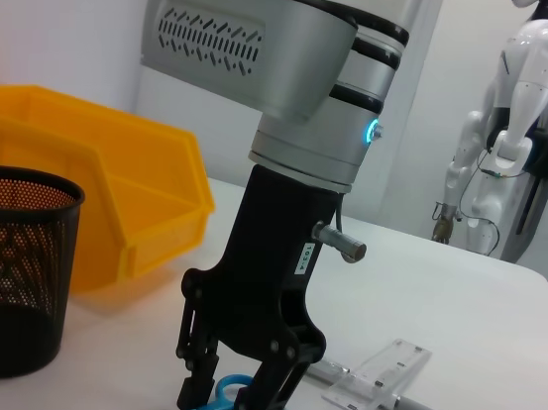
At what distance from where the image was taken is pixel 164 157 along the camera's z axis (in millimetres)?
535

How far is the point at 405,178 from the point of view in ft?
8.960

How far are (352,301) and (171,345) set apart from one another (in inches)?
8.09

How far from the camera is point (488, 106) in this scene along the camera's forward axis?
2270 millimetres

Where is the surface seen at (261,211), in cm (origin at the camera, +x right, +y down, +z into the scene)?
(-0.6, 0.3, 28.0)

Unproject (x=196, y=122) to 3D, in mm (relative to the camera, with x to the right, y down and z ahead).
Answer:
(-116, -124, 900)

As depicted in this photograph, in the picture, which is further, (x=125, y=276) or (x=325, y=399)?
(x=125, y=276)

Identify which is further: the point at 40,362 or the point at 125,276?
the point at 125,276

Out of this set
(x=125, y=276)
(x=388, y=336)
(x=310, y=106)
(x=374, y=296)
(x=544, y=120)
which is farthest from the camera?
(x=544, y=120)

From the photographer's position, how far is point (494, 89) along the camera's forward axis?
2.133 m

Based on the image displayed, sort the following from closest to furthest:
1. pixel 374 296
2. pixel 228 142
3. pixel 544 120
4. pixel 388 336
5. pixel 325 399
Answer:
pixel 325 399 < pixel 388 336 < pixel 374 296 < pixel 228 142 < pixel 544 120

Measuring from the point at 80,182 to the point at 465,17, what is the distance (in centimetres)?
242.5

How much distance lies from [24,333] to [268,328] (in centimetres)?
15.2

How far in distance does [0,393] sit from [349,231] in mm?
519

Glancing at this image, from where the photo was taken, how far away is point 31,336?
0.347 metres

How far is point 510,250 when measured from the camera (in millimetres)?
2095

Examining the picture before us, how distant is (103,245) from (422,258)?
0.438 meters

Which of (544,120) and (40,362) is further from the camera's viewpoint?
(544,120)

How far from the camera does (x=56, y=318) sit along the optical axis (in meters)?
0.362

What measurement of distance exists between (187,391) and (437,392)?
19.8cm

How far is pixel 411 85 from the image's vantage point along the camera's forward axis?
0.829m

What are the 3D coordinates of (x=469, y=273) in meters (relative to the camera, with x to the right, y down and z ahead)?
(0.232, 0.082, 0.727)

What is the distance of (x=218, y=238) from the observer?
647mm
